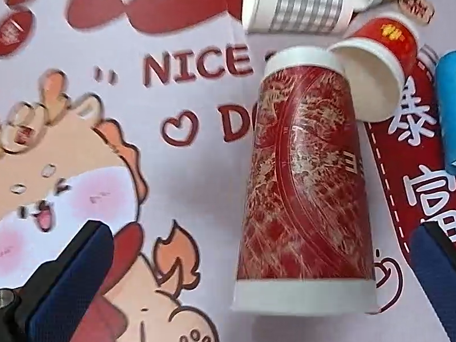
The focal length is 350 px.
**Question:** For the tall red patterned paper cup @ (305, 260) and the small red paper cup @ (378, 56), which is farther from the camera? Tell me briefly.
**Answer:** Probably the small red paper cup.

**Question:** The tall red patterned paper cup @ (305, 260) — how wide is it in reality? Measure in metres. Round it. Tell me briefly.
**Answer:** 0.07 m, roughly.

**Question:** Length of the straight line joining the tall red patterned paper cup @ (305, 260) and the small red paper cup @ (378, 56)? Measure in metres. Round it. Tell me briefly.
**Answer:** ~0.15 m

